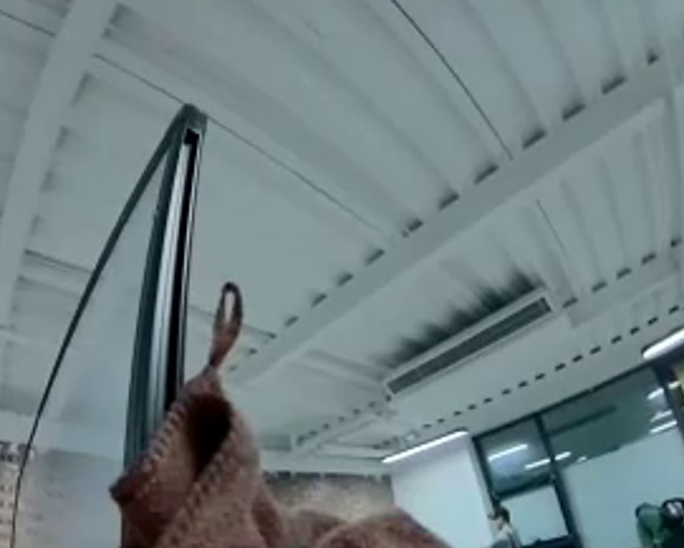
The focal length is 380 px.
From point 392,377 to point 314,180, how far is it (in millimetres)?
1777

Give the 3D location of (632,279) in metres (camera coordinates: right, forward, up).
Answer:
(2.335, 2.740, 0.064)

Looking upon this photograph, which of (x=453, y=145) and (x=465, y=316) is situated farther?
(x=465, y=316)

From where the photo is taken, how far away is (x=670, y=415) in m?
3.286

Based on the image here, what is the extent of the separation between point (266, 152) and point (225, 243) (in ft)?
1.766

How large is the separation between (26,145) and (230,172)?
80.1cm

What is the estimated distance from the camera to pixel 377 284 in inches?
82.76

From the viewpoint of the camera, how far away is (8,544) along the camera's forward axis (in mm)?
1675

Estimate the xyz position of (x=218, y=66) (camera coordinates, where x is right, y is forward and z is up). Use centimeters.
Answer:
(-41.0, 126.5, 73.2)

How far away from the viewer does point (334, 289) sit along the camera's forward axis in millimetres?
2318

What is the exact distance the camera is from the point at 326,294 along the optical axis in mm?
2337

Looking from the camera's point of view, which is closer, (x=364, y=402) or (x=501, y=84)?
(x=501, y=84)

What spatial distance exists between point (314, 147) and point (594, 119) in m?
1.241

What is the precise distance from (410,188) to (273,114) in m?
0.727

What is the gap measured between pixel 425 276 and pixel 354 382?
145.4 cm

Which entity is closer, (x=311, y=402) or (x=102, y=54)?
(x=102, y=54)

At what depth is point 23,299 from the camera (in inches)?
69.95

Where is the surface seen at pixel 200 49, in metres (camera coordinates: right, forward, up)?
(-0.455, 1.207, 0.776)

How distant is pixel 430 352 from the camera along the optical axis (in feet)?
9.006

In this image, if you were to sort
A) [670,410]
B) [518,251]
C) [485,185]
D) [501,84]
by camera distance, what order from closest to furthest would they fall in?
[501,84]
[485,185]
[518,251]
[670,410]

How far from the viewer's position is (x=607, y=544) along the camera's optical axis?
308.9 cm

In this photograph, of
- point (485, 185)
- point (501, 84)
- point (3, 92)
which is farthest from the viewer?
point (485, 185)

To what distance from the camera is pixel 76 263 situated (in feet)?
5.633
